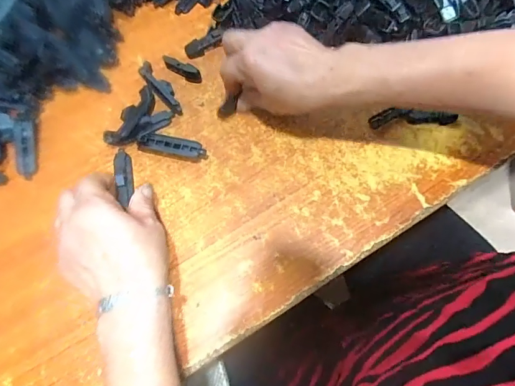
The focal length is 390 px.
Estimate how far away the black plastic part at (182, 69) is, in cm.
43.9
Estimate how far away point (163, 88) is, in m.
0.422
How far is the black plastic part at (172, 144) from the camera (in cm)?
40.6
